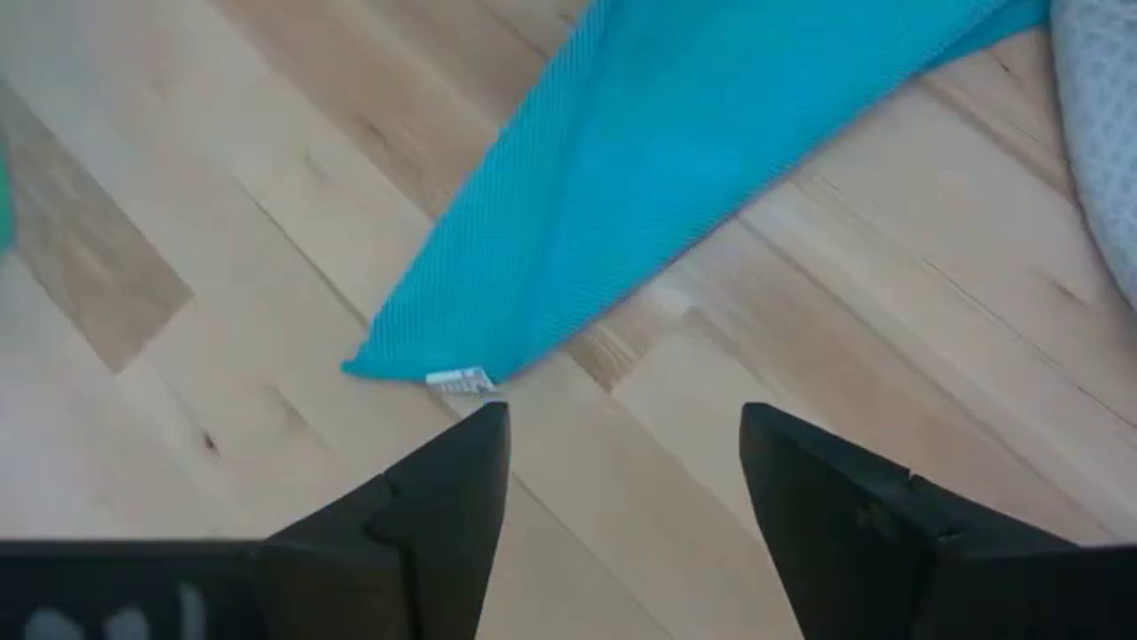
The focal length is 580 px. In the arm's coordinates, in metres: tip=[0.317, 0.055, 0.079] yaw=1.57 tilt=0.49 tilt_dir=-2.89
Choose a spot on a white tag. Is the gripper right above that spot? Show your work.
White tag: at (459, 377)
Where the gripper would land: (634, 406)
Error right in the image ≈ -0.062 m
Error up in the image ≈ 0.010 m
Image right, in the arm's axes = (cos(yaw), sin(yaw)) = (cos(1.57), sin(1.57)) = (0.001, 1.000)
Image up, in the arm's axes = (-sin(yaw), cos(yaw)) = (-1.000, 0.001)
Move = error right × image right + error up × image up = -0.062 × (0.001, 1.000) + 0.010 × (-1.000, 0.001) = (-0.010, -0.062) m
Target = tip + move = (0.317, 0.055) + (-0.010, -0.062) = (0.307, -0.007) m
Distance to move = √((-0.010)² + (-0.062)²) = 0.063 m
Lined up (within 0.02 m)? 0.063 ≥ 0.02, so no
